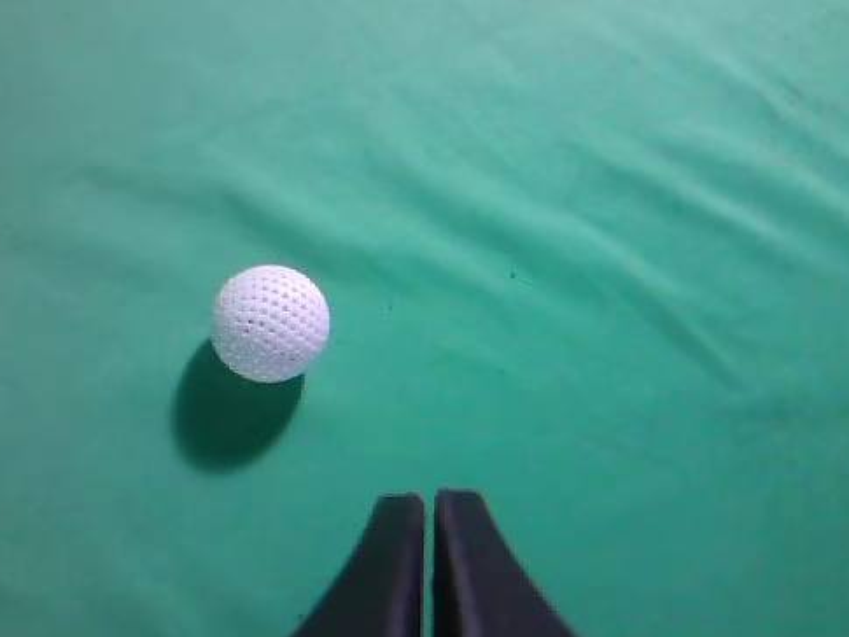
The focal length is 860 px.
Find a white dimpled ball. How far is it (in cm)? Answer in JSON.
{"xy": [270, 335], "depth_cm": 27.7}
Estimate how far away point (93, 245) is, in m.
0.315
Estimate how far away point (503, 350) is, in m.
0.337
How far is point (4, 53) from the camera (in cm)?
33.5
